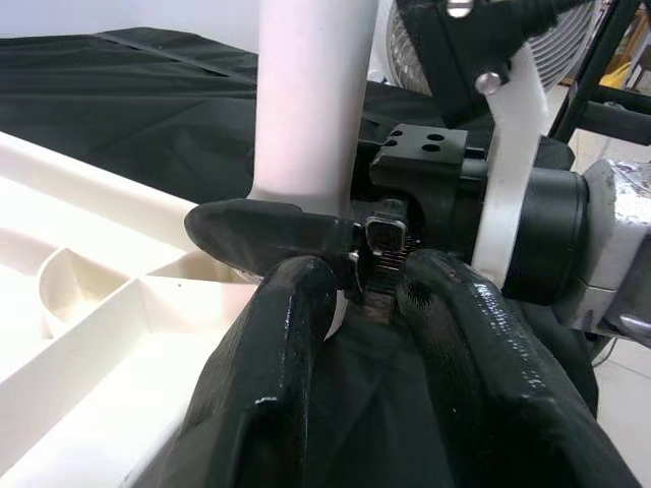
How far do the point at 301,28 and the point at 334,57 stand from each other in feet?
0.04

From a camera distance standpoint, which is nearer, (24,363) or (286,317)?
(286,317)

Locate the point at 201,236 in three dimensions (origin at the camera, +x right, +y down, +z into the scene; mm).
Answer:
(-40, -2, 131)

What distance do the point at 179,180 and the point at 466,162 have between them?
215 millimetres

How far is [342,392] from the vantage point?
167 mm

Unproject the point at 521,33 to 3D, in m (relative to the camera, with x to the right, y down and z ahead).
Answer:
(0.041, -0.044, 0.083)

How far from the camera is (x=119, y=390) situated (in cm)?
13.2

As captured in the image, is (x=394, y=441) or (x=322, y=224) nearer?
(x=322, y=224)

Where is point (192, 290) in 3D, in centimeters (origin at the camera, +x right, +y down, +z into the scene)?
(-4.8, 1.7, 14.6)

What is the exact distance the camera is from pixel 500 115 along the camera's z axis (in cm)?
9.6

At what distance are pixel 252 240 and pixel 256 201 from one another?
0.01 metres

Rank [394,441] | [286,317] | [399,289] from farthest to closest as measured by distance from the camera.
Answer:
1. [394,441]
2. [399,289]
3. [286,317]

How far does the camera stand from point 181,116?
368 millimetres

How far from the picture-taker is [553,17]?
83mm

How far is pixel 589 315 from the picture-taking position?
11.4 centimetres

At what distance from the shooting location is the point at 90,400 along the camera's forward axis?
0.13 meters

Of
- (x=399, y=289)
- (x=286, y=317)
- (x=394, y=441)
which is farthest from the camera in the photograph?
(x=394, y=441)

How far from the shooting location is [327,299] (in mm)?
92

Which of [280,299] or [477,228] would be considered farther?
[477,228]

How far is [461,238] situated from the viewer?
119 mm

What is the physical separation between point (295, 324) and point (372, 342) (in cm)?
12.8

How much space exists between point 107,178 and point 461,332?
16.3 centimetres

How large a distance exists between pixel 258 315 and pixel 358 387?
0.11 meters
